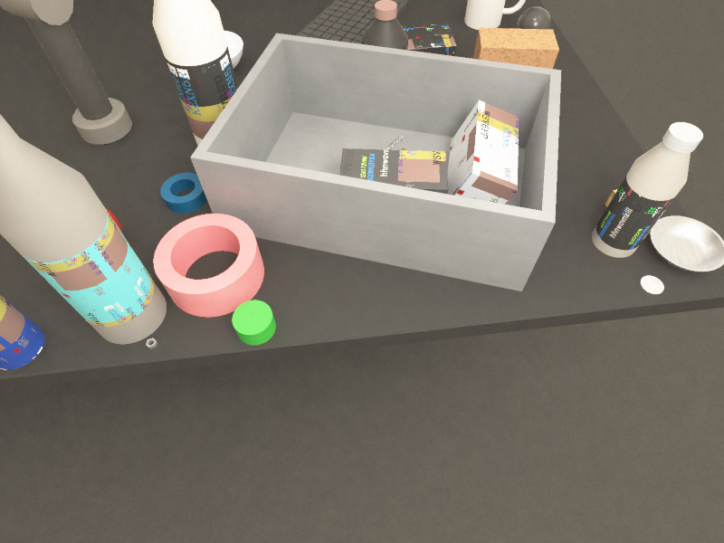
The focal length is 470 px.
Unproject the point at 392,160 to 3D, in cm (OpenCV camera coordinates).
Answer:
(3.6, -13.2, 56.7)

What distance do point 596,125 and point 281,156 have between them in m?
0.476

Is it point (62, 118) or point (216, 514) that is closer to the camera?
point (62, 118)

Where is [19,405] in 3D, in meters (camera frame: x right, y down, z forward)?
(-0.850, 0.333, 1.177)

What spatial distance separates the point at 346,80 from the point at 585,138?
36.1 cm

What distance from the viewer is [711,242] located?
0.569 meters

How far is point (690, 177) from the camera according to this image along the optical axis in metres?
1.603

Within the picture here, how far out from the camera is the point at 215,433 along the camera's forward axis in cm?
113.2

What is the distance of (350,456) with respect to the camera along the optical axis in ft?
3.597

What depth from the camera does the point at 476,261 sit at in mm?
526

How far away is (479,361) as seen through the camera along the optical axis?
1228 millimetres

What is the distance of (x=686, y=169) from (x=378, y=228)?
1.029 feet

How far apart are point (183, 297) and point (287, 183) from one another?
164 mm

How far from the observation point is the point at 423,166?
22.07 inches

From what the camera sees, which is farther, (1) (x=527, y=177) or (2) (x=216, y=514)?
(2) (x=216, y=514)

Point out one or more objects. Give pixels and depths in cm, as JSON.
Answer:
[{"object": "bowl", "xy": [688, 243], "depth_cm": 57.9}, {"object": "bottle", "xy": [646, 192], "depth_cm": 49.1}]

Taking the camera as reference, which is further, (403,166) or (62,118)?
(62,118)

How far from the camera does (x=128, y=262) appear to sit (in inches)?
17.89
